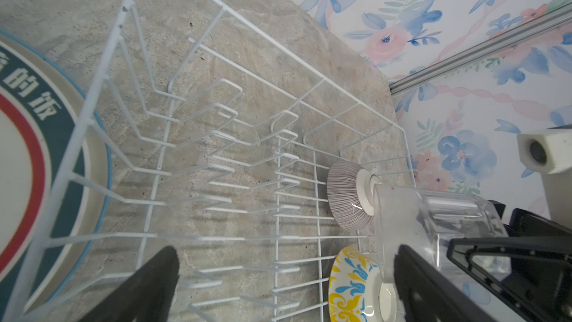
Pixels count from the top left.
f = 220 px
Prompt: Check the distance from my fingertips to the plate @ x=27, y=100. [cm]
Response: approx. 19.3 centimetres

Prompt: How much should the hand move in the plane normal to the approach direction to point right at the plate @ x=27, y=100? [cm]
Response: 17.1 centimetres left, then 3.8 centimetres up

